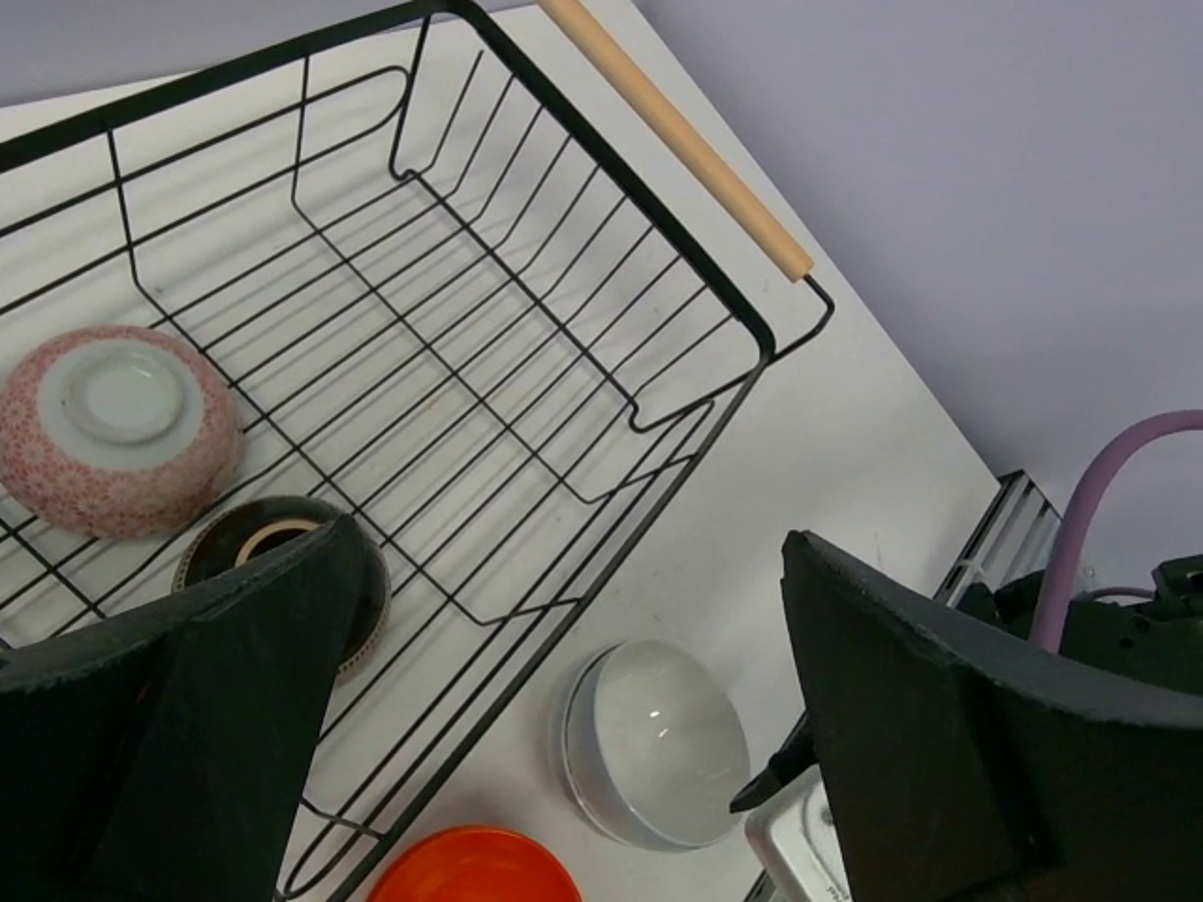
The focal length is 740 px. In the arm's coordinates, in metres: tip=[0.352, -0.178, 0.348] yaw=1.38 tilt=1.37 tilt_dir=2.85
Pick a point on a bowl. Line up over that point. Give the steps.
Bowl: at (123, 436)
Where the gripper would land: (324, 714)
Gap right in the picture: about -0.123 m
Gap up in the picture: about 0.109 m
Picture right, in the arm's axes = (cos(yaw), sin(yaw)) = (cos(1.38), sin(1.38)) = (0.190, 0.982)
Picture up, in the arm's axes = (-sin(yaw), cos(yaw)) = (-0.982, 0.190)
Move = gap right * picture right + gap up * picture up = -0.123 * (0.190, 0.982) + 0.109 * (-0.982, 0.190) = (-0.130, -0.100) m
Goal = tip + move = (0.352, -0.178) + (-0.130, -0.100) = (0.222, -0.278) m
Length of the move = sqrt((-0.130)^2 + (-0.100)^2) = 0.164 m
Lined up before moving (within 0.02 m)? 0.164 >= 0.02, so no
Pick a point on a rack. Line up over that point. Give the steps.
Rack: at (478, 346)
Where the gripper would land: (324, 714)
Gap right in the picture: about 0.065 m
Gap up in the picture: about 0.265 m
Picture right, in the arm's axes = (cos(yaw), sin(yaw)) = (cos(1.38), sin(1.38)) = (0.190, 0.982)
Picture up, in the arm's axes = (-sin(yaw), cos(yaw)) = (-0.982, 0.190)
Move = gap right * picture right + gap up * picture up = 0.065 * (0.190, 0.982) + 0.265 * (-0.982, 0.190) = (-0.248, 0.114) m
Goal = tip + move = (0.352, -0.178) + (-0.248, 0.114) = (0.104, -0.064) m
Length of the move = sqrt((-0.248)^2 + 0.114^2) = 0.273 m
Lined up before moving (within 0.02 m)? 0.273 >= 0.02, so no
